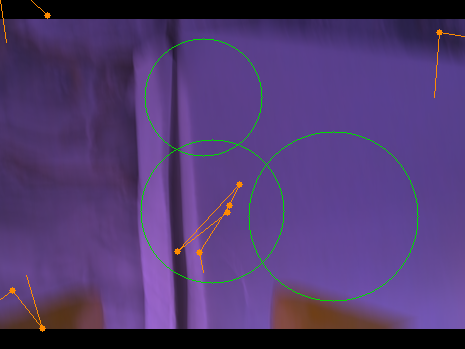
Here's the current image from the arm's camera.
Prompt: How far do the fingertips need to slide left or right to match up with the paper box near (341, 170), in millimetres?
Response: right: 60

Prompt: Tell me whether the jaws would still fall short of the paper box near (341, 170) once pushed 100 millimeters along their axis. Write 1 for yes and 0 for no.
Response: 0

